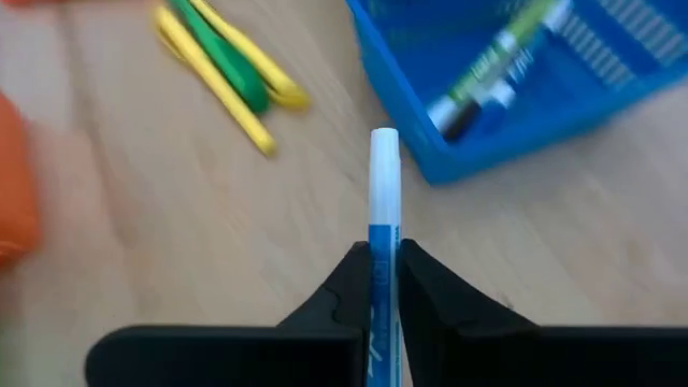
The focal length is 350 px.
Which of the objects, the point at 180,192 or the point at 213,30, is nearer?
the point at 180,192

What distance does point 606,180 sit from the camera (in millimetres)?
186

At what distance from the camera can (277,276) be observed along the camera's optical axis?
164 mm

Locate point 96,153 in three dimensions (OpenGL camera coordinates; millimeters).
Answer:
(-139, 24, -192)

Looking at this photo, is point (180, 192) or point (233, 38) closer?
point (180, 192)

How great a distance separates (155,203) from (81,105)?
8.7 cm

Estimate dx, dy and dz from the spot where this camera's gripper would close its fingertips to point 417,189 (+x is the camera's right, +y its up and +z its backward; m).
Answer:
(0.027, 0.022, -0.074)

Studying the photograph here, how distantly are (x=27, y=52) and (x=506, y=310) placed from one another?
30.8 centimetres

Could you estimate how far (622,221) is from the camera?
176 mm

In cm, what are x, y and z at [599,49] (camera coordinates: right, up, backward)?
(14.7, 8.5, -20.0)

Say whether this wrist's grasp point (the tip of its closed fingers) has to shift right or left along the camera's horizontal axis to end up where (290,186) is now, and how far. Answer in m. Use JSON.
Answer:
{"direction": "left", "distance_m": 0.039}

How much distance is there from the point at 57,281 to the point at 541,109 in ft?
0.886

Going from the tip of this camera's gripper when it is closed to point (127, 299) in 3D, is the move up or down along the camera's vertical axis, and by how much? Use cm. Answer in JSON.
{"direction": "down", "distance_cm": 2.9}

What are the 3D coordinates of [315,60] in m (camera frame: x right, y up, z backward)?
(-0.019, 0.086, -0.221)

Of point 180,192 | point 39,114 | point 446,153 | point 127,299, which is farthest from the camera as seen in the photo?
point 39,114

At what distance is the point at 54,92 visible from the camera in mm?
210

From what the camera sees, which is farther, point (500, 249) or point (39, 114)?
point (39, 114)

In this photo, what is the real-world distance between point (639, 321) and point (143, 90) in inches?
11.36

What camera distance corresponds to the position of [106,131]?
199mm

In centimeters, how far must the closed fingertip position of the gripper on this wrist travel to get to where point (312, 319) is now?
5.3

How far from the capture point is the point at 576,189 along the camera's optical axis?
183 mm

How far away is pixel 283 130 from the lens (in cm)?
19.8

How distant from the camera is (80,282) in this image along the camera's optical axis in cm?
16.3

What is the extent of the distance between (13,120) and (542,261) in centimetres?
28.0

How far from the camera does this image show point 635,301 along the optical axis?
0.522 ft

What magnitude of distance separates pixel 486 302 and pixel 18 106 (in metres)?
0.272

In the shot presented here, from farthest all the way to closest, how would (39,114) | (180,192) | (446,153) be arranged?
(39,114), (180,192), (446,153)
